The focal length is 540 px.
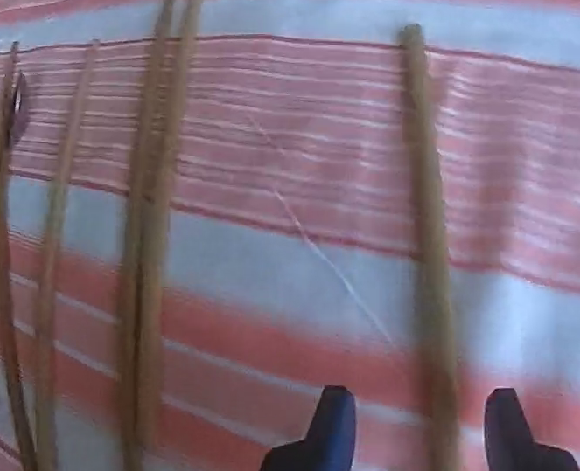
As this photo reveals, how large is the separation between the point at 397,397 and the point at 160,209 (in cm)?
11.0

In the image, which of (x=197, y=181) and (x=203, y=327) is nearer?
(x=203, y=327)

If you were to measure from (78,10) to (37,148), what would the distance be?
0.108m

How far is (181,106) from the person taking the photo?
0.217 m

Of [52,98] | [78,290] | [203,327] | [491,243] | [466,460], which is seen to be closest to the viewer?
[466,460]

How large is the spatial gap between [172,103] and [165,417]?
12.6 cm

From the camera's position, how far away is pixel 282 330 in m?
0.159

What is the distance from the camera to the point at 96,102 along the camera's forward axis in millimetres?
243

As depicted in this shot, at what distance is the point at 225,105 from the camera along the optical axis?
209 mm

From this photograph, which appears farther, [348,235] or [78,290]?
[78,290]

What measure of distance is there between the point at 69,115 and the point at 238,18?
94 millimetres

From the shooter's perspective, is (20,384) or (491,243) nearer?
(491,243)

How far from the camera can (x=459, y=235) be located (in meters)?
0.152

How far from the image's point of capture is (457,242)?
15.1 centimetres

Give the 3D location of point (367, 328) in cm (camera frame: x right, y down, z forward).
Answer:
(2.2, 2.6, 15.0)

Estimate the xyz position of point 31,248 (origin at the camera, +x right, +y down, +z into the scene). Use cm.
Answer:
(-11.5, 0.4, 21.6)

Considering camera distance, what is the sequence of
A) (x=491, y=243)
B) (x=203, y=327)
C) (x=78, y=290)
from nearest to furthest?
1. (x=491, y=243)
2. (x=203, y=327)
3. (x=78, y=290)

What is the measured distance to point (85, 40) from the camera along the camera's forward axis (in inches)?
10.82

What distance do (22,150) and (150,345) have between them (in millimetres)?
145

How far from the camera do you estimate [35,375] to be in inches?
7.31

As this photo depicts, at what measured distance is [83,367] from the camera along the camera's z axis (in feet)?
0.590

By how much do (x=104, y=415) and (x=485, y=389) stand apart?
12.3 cm

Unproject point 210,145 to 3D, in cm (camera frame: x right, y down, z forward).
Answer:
(-3.1, -3.4, 20.3)
